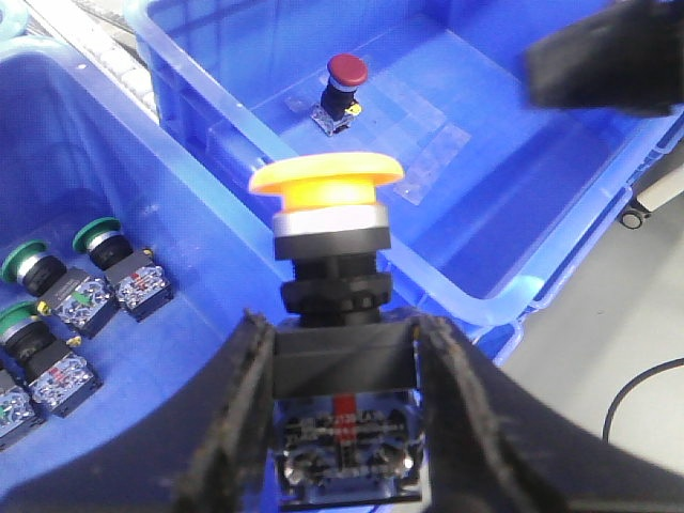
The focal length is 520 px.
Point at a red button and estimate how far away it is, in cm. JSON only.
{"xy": [347, 68], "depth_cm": 49.0}
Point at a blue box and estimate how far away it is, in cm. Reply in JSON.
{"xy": [514, 187], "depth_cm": 55.6}
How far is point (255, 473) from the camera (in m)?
0.094
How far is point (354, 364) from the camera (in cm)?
10.5
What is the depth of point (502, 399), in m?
0.079
